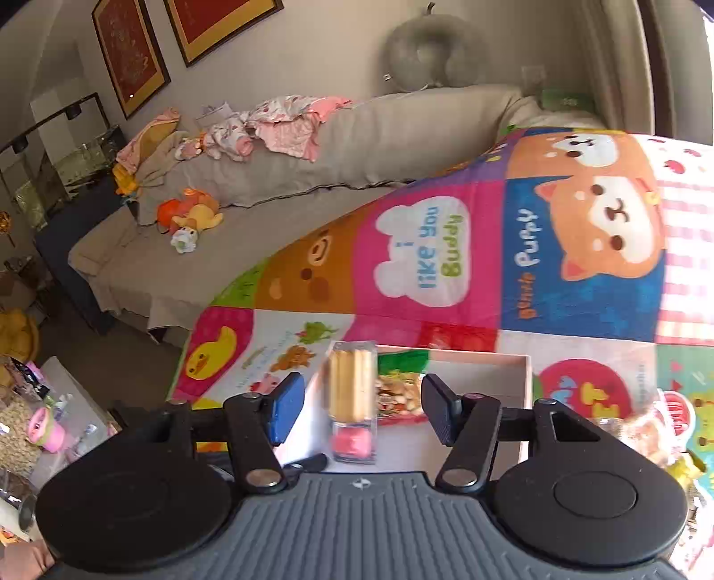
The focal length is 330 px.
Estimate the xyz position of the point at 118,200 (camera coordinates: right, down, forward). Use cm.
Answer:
(-166.6, -68.5, 175.9)

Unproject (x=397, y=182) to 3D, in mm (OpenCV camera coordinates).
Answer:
(117, -382, 1031)

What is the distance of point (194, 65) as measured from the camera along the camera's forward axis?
1248 mm

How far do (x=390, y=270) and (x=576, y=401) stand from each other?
0.28 m

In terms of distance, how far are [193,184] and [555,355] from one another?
1708mm

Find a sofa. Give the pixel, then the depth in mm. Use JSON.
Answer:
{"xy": [348, 152], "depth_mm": 1032}

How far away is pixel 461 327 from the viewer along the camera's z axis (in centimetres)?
39.2

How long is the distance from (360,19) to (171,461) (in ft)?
4.34

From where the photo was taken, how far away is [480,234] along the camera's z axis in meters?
0.36

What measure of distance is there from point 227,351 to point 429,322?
0.36 metres

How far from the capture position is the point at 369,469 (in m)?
0.29

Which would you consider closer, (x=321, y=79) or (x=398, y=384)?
(x=398, y=384)

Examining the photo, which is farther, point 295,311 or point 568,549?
point 295,311

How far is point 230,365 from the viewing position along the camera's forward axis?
52.2cm

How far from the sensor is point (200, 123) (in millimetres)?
1446

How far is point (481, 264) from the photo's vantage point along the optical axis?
1.196 feet

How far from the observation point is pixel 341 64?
1.02m
